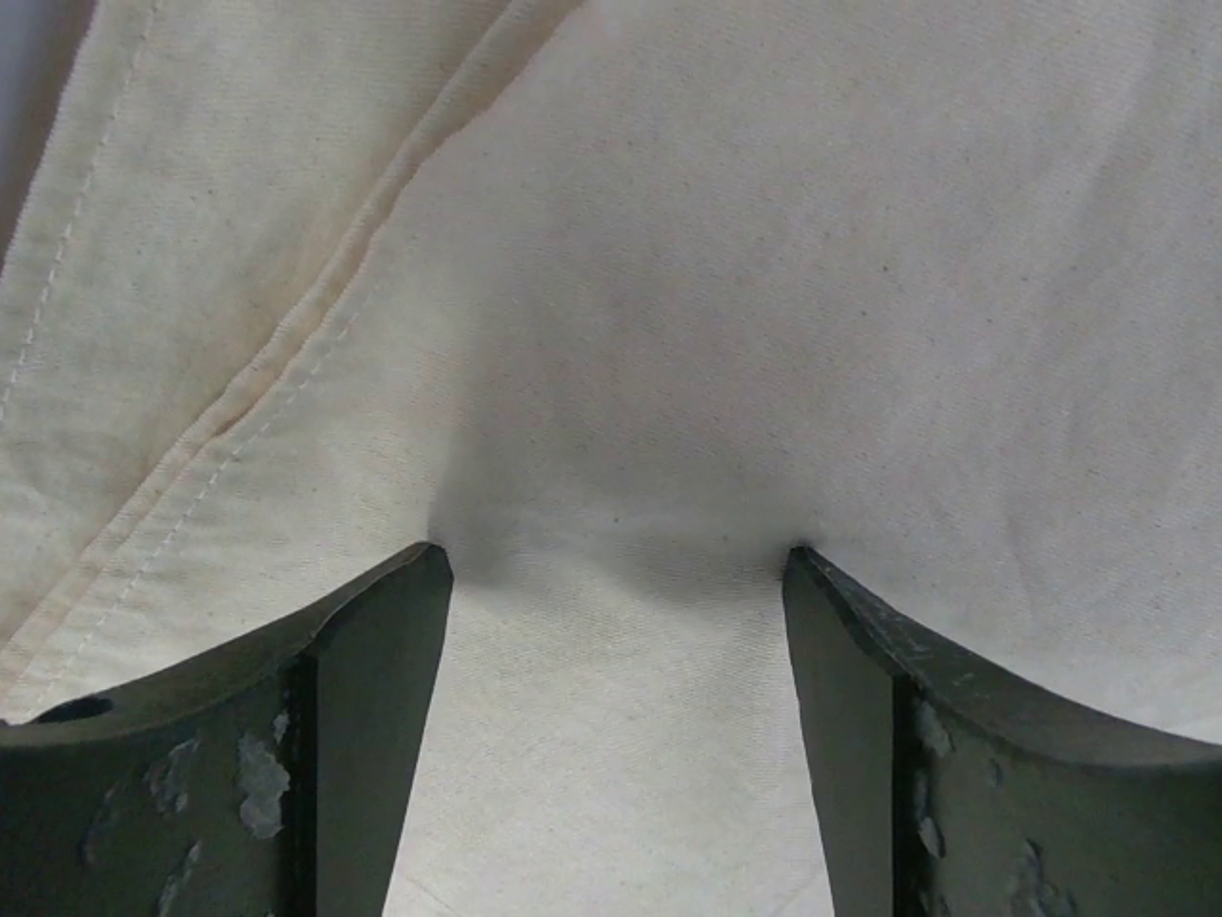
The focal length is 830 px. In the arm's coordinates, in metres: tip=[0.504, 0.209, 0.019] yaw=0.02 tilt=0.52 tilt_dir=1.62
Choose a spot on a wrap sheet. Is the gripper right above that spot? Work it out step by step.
Wrap sheet: pixel (611, 291)
Where the gripper would land: (614, 553)
Gap right in the image ≈ 0.000 m
Gap up in the image ≈ 0.048 m
Image right, in the arm's axes = (cos(yaw), sin(yaw)) = (cos(0.02), sin(0.02)) = (1.000, 0.020)
Image up, in the arm's axes = (-sin(yaw), cos(yaw)) = (-0.020, 1.000)
Move = gap right * image right + gap up * image up = 0.000 * (1.000, 0.020) + 0.048 * (-0.020, 1.000) = (-0.001, 0.048) m
Target = tip + move = (0.504, 0.209) + (-0.001, 0.048) = (0.503, 0.257) m
Length of the move = sqrt((-0.001)^2 + 0.048^2) = 0.048 m
Lined up (within 0.02 m)? 0.048 >= 0.02, so no
